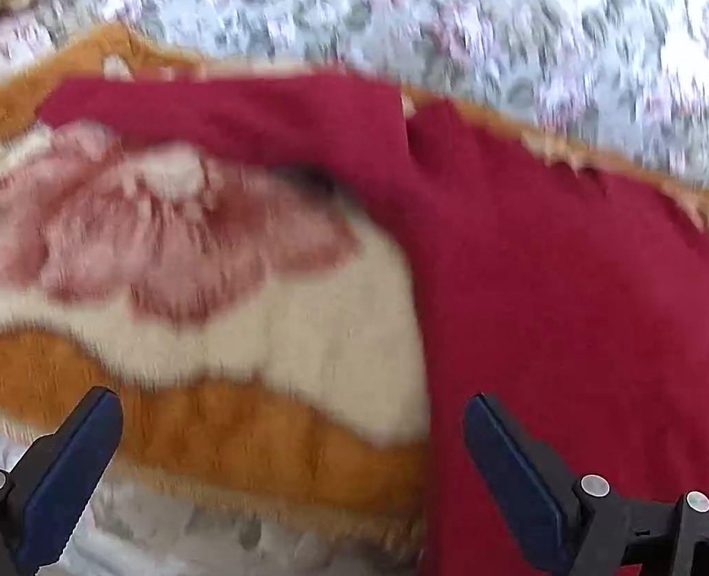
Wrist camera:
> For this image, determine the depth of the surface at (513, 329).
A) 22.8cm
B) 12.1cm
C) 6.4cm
A
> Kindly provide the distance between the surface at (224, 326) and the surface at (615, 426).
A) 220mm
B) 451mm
A
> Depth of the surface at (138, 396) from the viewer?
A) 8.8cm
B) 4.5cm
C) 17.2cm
C
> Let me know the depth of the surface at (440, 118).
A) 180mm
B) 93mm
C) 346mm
C
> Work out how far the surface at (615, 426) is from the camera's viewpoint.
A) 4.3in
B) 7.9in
B
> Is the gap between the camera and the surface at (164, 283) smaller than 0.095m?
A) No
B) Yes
A
